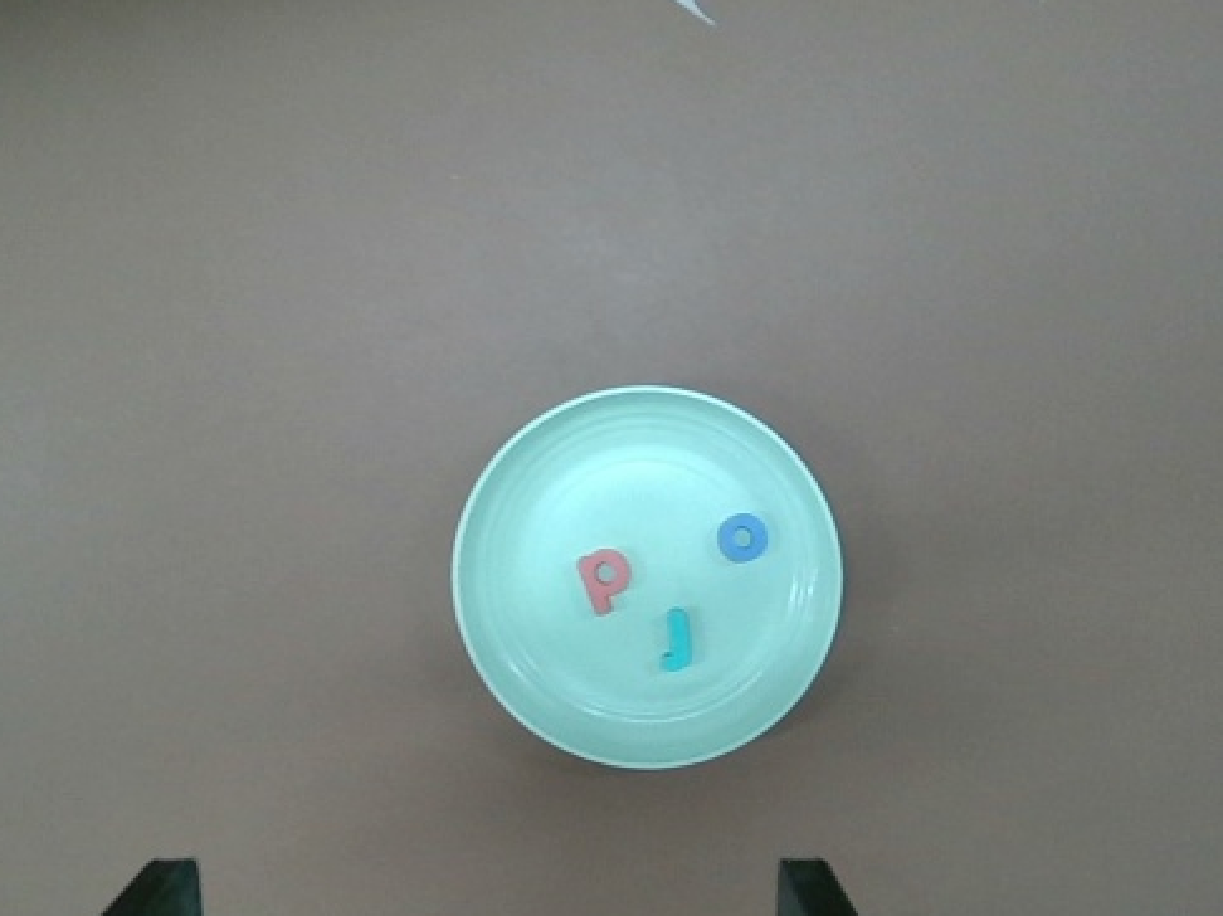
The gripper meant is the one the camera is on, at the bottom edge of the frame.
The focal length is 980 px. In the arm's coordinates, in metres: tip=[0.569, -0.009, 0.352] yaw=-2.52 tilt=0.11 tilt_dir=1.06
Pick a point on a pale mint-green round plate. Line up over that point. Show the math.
Pale mint-green round plate: pixel (650, 557)
Spot straight below the gripper: (604, 538)
Gap right in the image ≈ 0.024 m
Gap up in the image ≈ -0.010 m
Image right, in the arm's axes = (cos(yaw), sin(yaw)) = (cos(-2.52), sin(-2.52)) = (-0.813, -0.582)
Image up, in the arm's axes = (-sin(yaw), cos(yaw)) = (0.582, -0.813)
Move = gap right * image right + gap up * image up = 0.024 * (-0.813, -0.582) + (-0.010) * (0.582, -0.813) = (-0.025, -0.006) m
New position = tip + move = (0.569, -0.009) + (-0.025, -0.006) = (0.544, -0.015) m
Distance to move = sqrt((-0.025)^2 + (-0.006)^2) = 0.026 m
Lined up before moving (within 0.02 m)? 0.026 >= 0.02, so no
